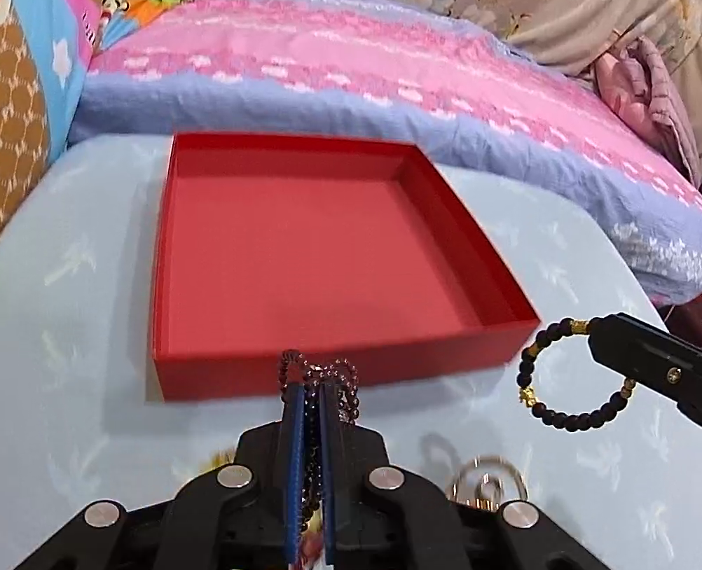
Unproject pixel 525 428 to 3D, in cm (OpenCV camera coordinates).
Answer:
(12.2, 9.8, 27.0)

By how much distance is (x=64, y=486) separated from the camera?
0.172 m

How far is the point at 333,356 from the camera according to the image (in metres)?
0.223

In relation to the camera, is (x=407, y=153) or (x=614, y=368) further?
(x=407, y=153)

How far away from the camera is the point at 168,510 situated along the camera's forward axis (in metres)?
0.065

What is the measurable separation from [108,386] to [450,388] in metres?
0.218

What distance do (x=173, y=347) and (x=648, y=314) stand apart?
1.558 ft

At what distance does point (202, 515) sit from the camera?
0.212 ft

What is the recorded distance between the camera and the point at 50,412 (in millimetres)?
197

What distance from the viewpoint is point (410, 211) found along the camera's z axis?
416 millimetres

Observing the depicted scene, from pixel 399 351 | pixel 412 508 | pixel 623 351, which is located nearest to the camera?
pixel 412 508

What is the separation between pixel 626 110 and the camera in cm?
97.8

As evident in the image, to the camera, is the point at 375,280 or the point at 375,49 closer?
the point at 375,280

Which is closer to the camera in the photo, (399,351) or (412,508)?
(412,508)

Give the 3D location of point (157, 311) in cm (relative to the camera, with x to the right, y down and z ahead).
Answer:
(-10.2, 1.4, 21.3)

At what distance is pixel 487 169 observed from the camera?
0.549 m

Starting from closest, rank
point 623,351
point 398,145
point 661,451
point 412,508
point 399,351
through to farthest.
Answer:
point 412,508
point 623,351
point 399,351
point 661,451
point 398,145

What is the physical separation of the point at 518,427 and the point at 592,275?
23.7 centimetres

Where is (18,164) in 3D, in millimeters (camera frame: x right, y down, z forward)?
(-293, -108, 289)

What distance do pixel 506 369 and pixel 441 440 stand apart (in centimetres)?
8.5

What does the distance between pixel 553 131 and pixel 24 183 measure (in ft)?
2.474

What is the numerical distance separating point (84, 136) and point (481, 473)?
56.3 centimetres

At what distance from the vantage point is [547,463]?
0.832ft
